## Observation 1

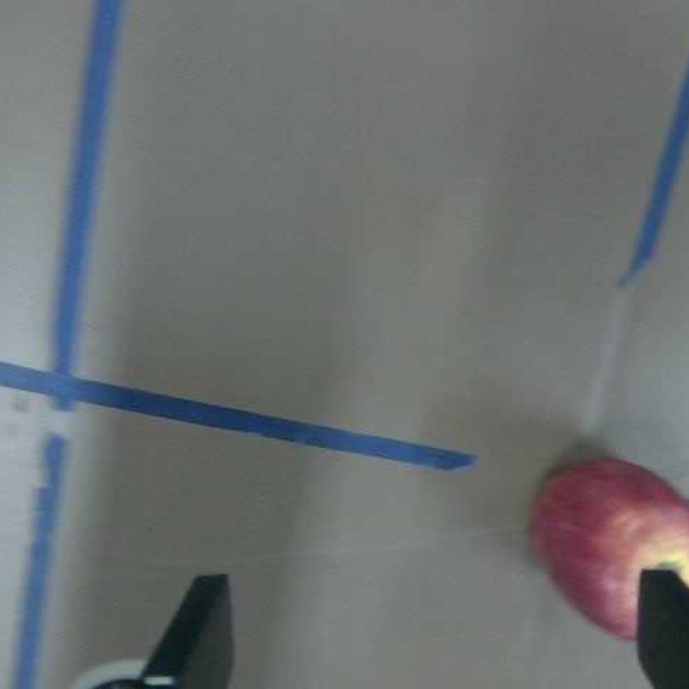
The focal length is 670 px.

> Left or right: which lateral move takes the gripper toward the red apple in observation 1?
right
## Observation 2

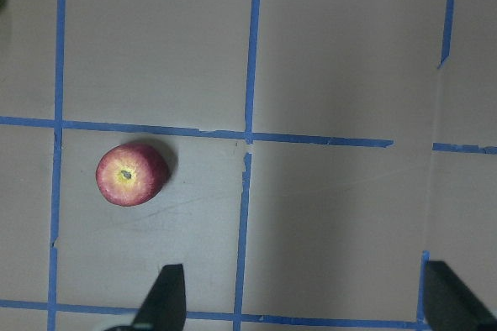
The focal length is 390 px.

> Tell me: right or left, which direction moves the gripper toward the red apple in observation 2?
left
